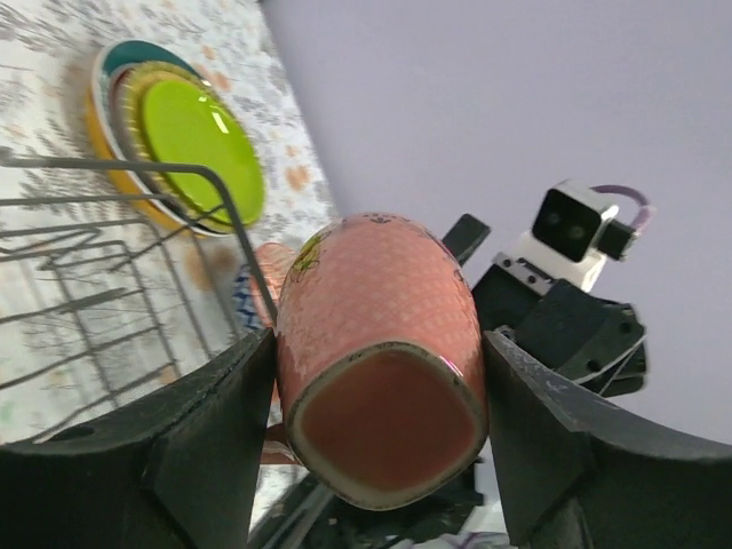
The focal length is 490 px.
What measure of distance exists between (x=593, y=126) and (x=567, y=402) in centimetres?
71.9

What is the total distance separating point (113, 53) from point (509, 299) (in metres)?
0.39

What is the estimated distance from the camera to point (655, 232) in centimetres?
68.6

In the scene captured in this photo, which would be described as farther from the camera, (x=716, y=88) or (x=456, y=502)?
(x=716, y=88)

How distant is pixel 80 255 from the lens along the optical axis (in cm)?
37.2

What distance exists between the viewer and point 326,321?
0.12 m

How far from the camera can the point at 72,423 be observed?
0.32 meters

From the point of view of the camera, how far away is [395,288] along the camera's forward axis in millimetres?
125

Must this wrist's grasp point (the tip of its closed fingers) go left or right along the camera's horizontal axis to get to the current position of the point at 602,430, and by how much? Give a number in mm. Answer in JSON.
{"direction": "right", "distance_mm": 32}

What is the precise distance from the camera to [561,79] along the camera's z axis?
707 mm

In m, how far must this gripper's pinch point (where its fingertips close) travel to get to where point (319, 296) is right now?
0.03

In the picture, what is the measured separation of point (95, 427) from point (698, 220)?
78.1 cm

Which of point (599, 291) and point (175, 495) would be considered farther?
point (599, 291)

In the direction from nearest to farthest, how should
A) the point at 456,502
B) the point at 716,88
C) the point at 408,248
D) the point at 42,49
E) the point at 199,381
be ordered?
1. the point at 199,381
2. the point at 408,248
3. the point at 42,49
4. the point at 456,502
5. the point at 716,88

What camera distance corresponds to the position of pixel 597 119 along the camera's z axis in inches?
27.41

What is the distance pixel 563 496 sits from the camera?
0.08 m

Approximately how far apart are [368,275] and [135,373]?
1.027 feet

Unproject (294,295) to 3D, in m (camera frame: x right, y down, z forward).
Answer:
(-0.020, 0.006, 0.140)

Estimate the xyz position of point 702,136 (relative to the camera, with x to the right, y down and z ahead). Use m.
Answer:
(0.461, -0.189, 0.651)

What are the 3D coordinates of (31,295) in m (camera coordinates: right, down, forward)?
(-0.220, 0.014, 0.329)

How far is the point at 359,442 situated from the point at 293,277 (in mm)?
54

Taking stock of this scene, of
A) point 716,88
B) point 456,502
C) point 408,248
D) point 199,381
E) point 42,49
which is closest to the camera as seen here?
point 199,381

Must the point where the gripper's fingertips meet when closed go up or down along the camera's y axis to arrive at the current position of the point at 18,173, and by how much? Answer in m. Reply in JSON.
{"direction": "up", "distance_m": 0.092}

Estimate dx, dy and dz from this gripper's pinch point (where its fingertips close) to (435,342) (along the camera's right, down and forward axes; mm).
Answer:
(12, -5, -37)

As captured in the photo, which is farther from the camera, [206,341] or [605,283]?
[605,283]

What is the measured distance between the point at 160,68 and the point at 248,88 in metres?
0.24

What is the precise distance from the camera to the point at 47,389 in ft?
1.04
